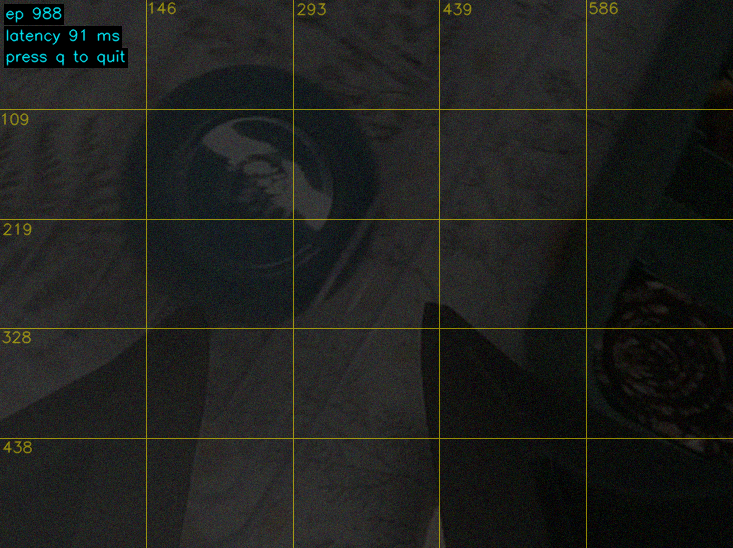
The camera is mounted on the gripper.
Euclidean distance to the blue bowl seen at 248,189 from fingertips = 6.1 inches.
